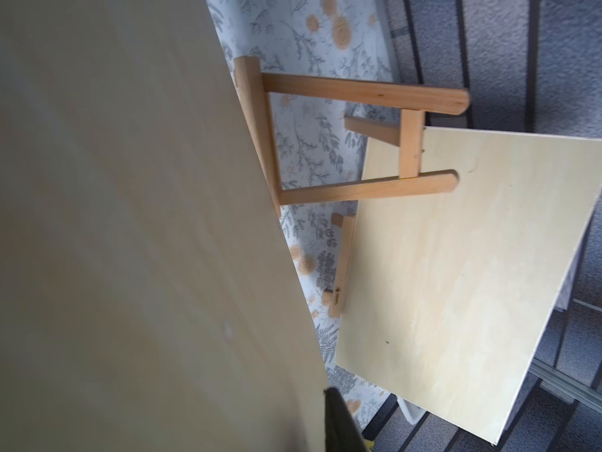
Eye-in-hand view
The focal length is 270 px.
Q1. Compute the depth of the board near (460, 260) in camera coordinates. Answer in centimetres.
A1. 41.9 cm

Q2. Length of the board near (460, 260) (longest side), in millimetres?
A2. 439 mm

